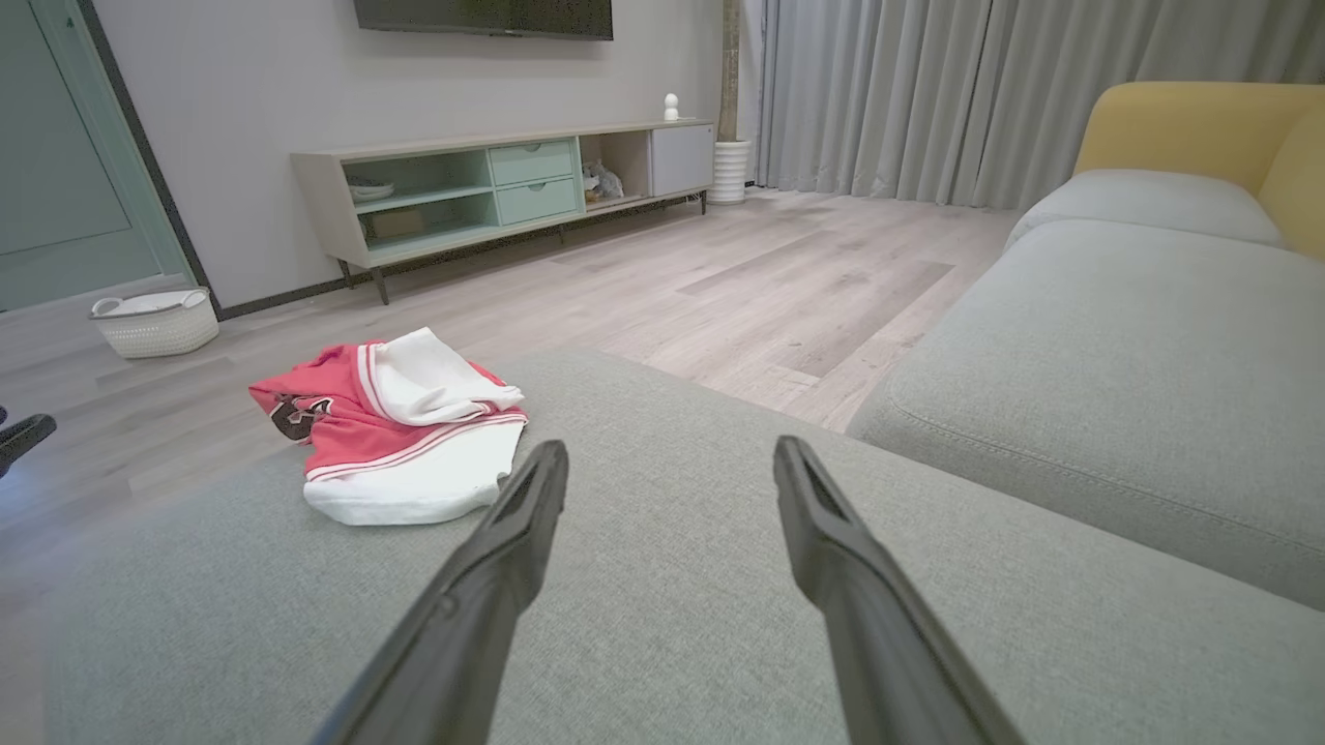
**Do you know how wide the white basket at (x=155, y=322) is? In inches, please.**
My estimate is 7.8 inches.

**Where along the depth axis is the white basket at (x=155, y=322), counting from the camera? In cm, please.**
About 151.0 centimetres.

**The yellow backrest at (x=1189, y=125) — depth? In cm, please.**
The yellow backrest at (x=1189, y=125) sits about 183.9 centimetres away.

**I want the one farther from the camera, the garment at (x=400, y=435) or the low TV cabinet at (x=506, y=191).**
The low TV cabinet is deeper.

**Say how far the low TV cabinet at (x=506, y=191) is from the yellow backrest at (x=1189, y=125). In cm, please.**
Roughly 267.7 centimetres.

